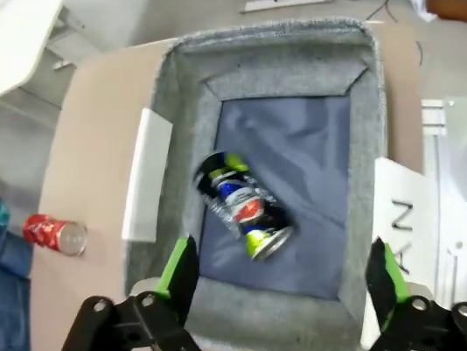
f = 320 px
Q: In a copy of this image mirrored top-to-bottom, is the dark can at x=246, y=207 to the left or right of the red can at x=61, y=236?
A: Right.
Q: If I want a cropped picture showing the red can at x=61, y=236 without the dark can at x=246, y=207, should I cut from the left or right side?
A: Right.
